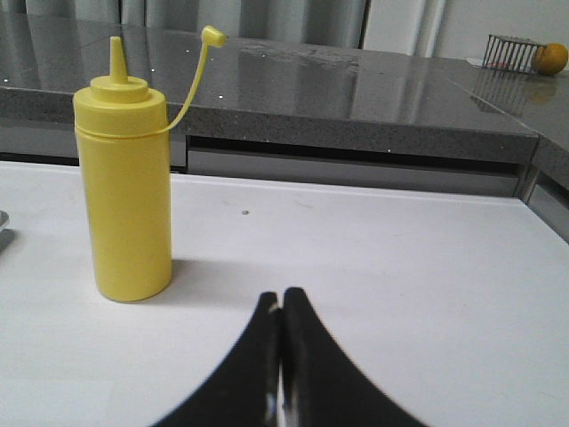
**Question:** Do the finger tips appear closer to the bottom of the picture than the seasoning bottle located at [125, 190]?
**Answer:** Yes.

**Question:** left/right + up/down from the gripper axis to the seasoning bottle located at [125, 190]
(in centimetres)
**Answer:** Left 11.5 centimetres; down 3.0 centimetres.

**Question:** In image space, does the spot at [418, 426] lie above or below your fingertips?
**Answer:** Below.

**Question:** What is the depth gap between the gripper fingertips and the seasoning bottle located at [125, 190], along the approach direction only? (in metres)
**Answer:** Around 0.196 metres.

